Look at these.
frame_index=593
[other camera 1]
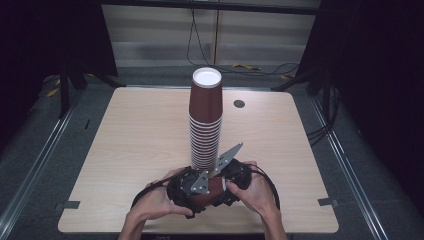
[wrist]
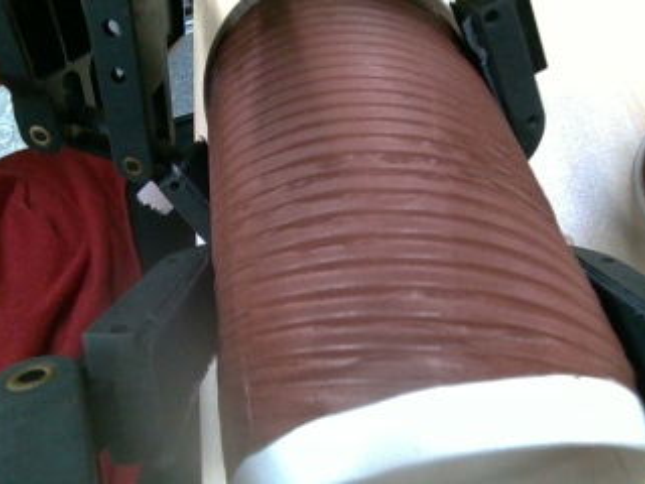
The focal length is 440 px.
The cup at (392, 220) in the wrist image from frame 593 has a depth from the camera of 5.6 centimeters.
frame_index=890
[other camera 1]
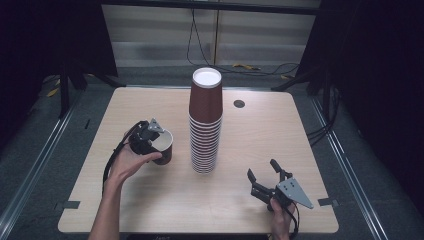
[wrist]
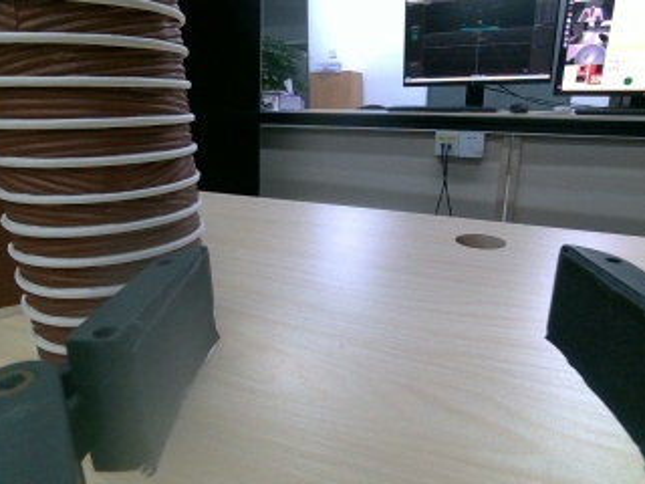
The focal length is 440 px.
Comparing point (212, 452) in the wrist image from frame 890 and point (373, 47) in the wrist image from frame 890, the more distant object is point (373, 47) in the wrist image from frame 890.
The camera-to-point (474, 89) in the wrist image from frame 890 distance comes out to 187.3 centimeters.
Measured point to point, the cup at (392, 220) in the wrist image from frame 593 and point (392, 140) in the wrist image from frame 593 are 1.3 centimeters apart.
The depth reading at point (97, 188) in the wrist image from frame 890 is 18.1 centimeters.
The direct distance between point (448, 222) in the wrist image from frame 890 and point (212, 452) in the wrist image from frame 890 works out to 38.2 centimeters.
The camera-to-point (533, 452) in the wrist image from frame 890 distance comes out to 17.2 centimeters.
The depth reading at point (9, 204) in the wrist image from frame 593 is 26.9 centimeters.
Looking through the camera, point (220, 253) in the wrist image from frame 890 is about 41.3 centimeters away.
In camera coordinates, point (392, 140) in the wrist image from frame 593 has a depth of 6.2 centimeters.
